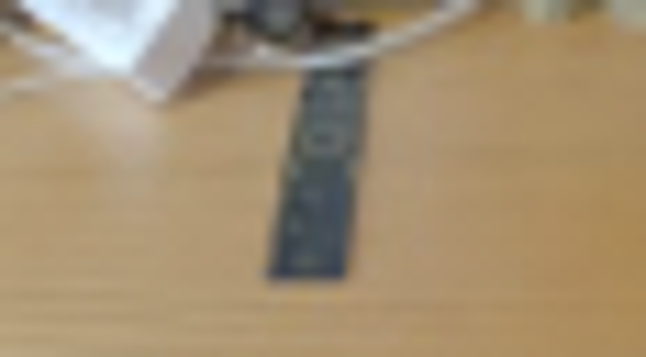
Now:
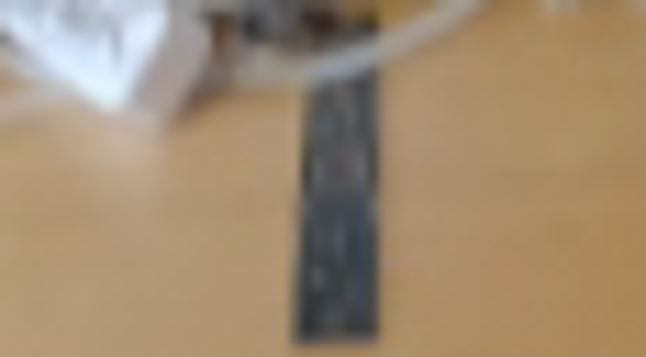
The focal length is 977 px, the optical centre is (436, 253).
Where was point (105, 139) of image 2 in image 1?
[114, 107]
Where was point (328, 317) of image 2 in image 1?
[302, 259]
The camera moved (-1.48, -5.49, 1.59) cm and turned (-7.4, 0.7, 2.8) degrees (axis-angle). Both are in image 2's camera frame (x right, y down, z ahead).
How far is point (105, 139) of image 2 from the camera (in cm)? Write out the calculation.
Same point in image 1: (114, 107)
Lens distortion: too large to triangulate
Depth ≈ 34.4 cm
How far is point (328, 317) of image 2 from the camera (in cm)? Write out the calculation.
Same point in image 1: (302, 259)
Lens distortion: small
With the camera's turn undone = (302, 259) rotated by (7.4, -0.7, -2.8) degrees = (286, 139)
Disparity in y = 139 - 317 = -178 px
Pixels from centre = 139 - 253 = -114 px
Depth = (focal length × move down - pixels from centre × move ahead) / disparity = (977 × (-5.49) - (-114) × 1.59) / (-178) = (-5363.73 - (-181.26)) / (-178) = -5182.47 / (-178) = 29.1 cm
